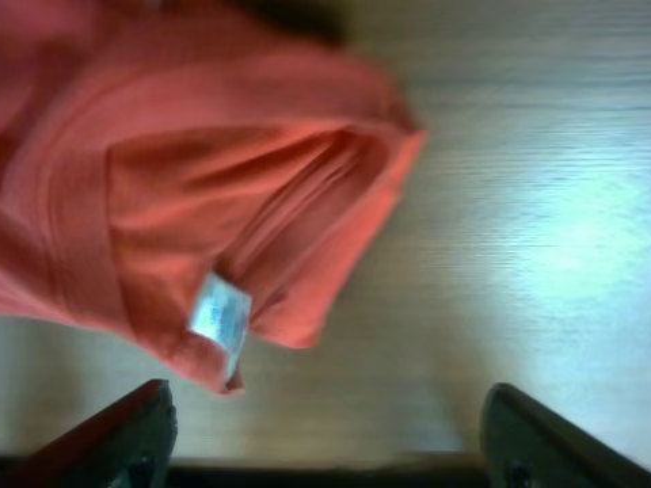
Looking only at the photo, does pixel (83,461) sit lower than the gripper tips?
Yes.
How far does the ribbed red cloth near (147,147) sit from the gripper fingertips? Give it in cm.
Estimated at 12.5 centimeters.
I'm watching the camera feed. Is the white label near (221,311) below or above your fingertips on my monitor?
In the shot, the white label near (221,311) is above the fingertips.
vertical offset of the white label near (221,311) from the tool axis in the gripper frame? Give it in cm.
Shift 3.3 centimeters down.
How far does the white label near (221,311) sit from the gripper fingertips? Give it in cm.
Estimated at 10.2 centimeters.
